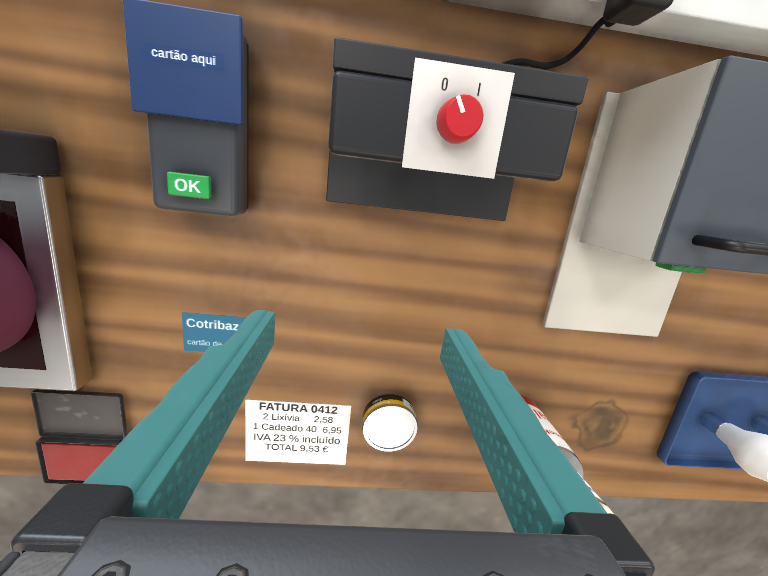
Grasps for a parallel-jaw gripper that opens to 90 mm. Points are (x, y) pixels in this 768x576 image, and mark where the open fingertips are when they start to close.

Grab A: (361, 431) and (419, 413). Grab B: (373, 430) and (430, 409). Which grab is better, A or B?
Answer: A

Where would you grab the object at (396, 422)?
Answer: [[358, 421], [419, 413]]

